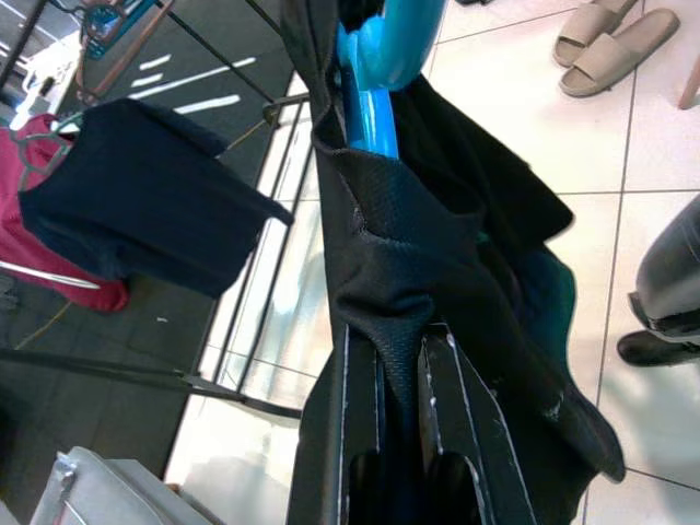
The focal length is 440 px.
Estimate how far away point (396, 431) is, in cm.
7.5
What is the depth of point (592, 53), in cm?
100.3
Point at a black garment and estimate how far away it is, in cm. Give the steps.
Position in the image: (154, 159)
Edge pixels: (102, 276), (213, 135)
Size in the image = √((213 − 102)² + (276 − 135)²) = 179 px
Actual size ≈ 38.9 cm
Depth = focal length × actual size / size in the image = 440 × 38.9 / 179 = 95.6 cm
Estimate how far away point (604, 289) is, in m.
0.90
